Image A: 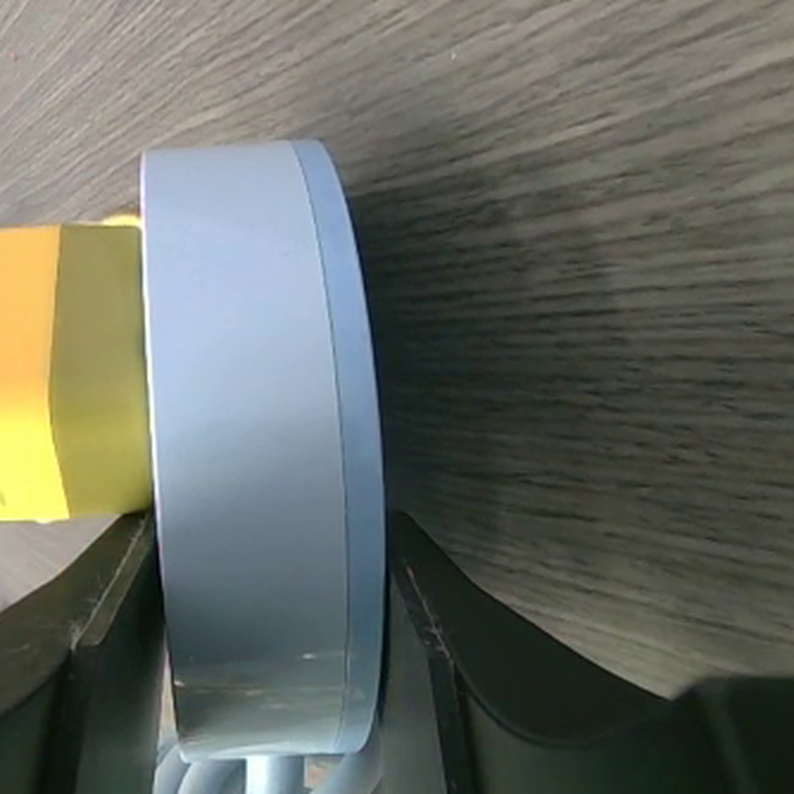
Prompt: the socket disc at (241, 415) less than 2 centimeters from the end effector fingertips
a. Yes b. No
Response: b

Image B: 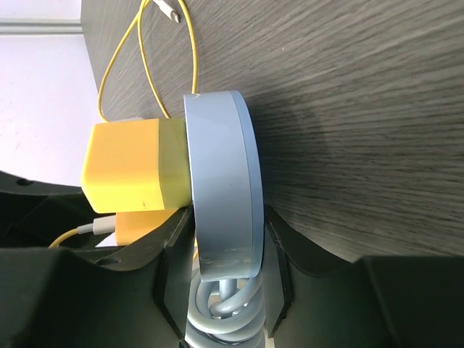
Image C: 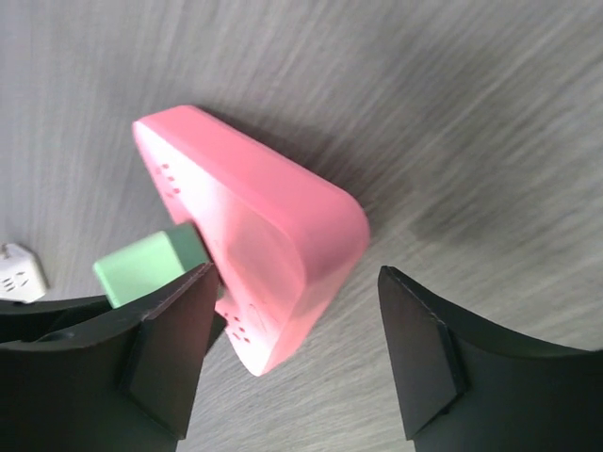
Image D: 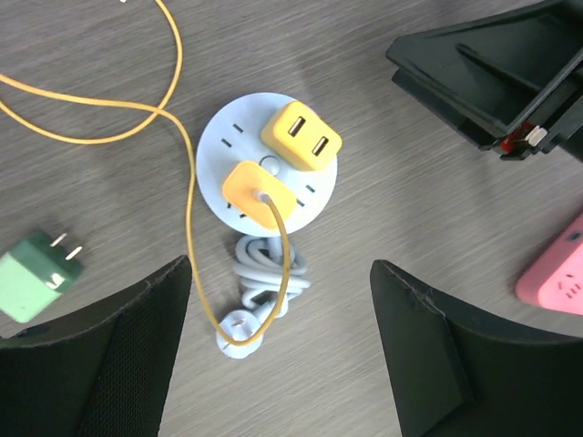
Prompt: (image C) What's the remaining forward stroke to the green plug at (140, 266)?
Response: 0.8 centimeters.

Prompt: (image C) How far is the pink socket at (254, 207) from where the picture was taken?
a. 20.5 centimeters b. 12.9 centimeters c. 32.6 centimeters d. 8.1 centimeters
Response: b

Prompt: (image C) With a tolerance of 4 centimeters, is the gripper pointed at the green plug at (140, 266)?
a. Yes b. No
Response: b

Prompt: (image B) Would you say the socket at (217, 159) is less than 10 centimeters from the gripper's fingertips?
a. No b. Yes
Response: b

